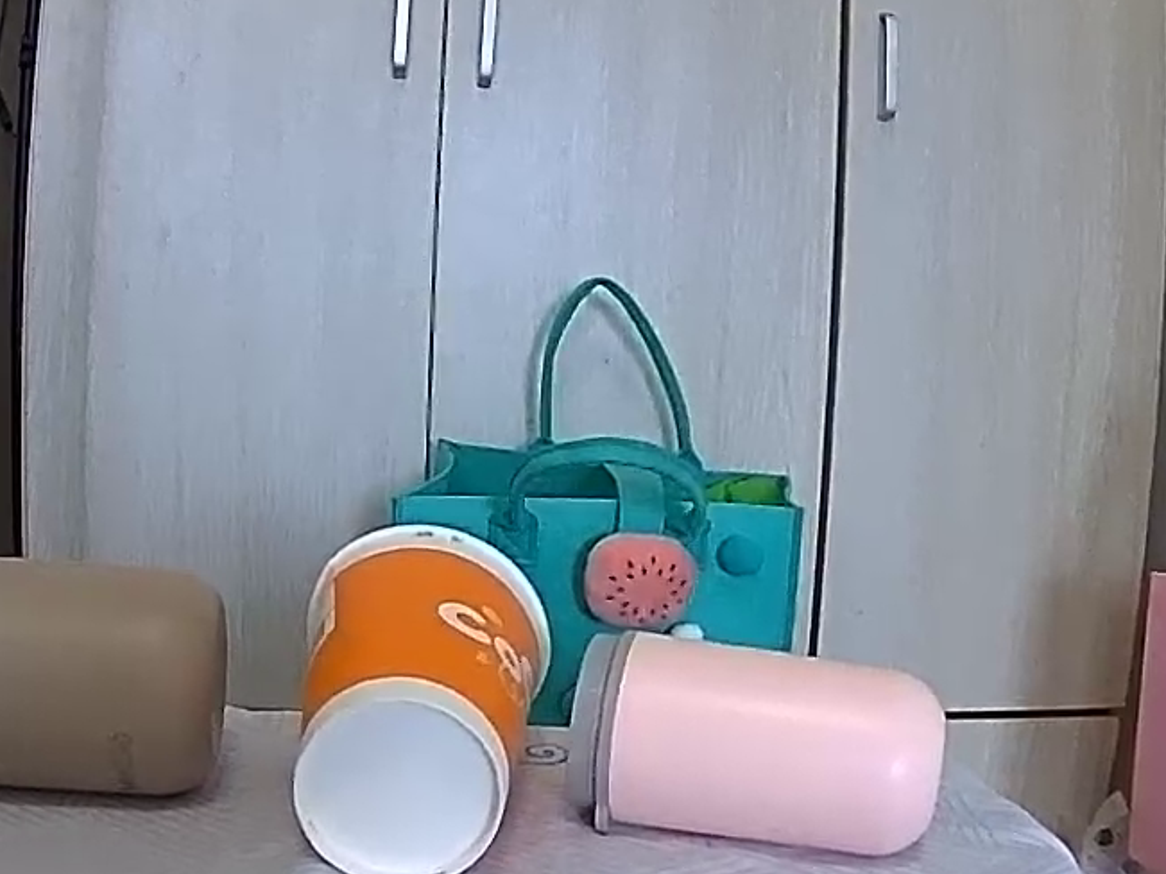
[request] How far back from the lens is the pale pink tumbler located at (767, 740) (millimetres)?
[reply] 404 millimetres
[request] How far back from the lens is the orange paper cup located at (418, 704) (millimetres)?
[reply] 357 millimetres
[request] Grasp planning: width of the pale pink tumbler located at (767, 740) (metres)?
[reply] 0.060 metres
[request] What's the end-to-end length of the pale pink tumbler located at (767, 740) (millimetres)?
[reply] 115 millimetres
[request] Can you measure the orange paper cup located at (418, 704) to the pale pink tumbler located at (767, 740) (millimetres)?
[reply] 112 millimetres
